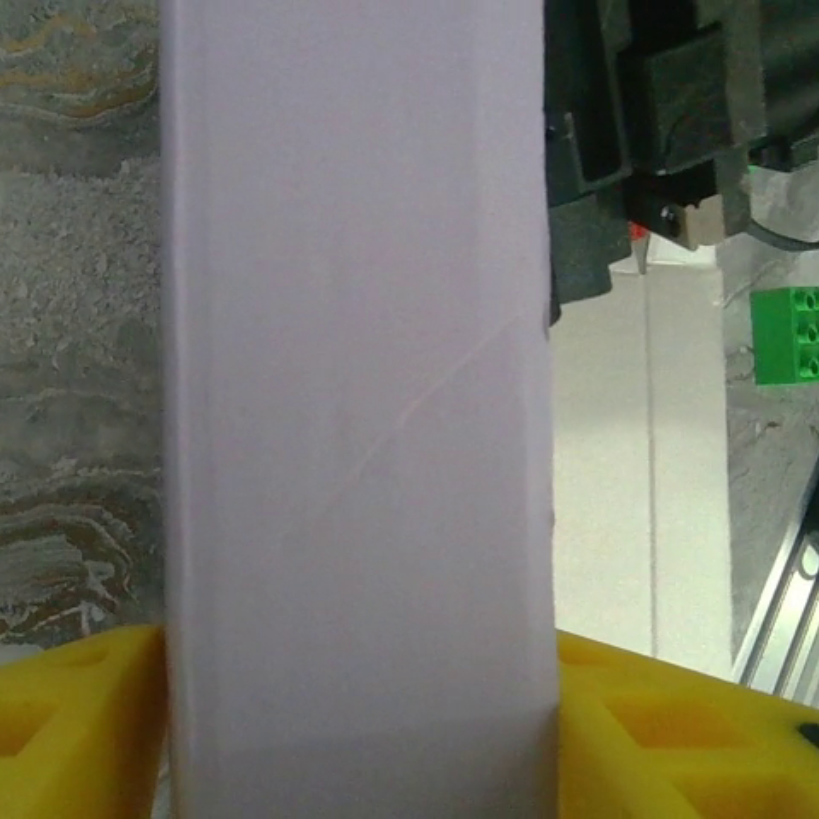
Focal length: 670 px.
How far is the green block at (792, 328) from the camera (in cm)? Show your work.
True size ≈ 4.6 cm
Edge pixels: (790, 289), (797, 383)
Size in pixels = √((797 − 790)² + (383 − 289)²) = 94 px
Distance = focal length × true size / size in pixels = 670 × 4.6 / 94 = 32.8 cm
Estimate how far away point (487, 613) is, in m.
0.07
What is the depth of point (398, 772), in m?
0.07
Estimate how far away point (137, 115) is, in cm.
19.5
